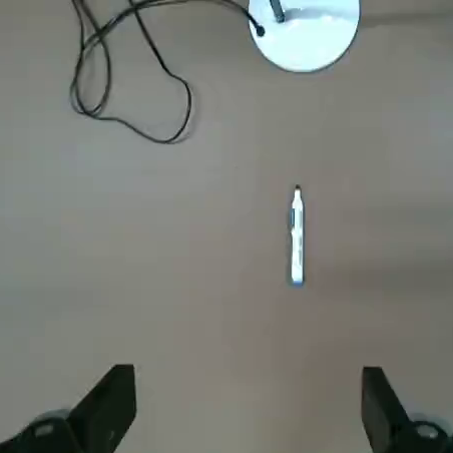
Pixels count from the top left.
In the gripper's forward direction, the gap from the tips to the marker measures 38.7 centimeters.
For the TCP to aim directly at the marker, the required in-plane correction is 3.4 centimeters right and 0.9 centimeters up.
